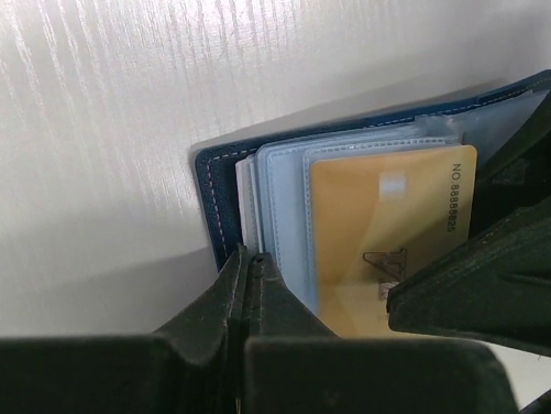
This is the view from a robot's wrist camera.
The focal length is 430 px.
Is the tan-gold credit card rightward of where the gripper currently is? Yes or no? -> Yes.
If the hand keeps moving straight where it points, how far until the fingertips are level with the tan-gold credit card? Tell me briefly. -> 0.7 centimeters.
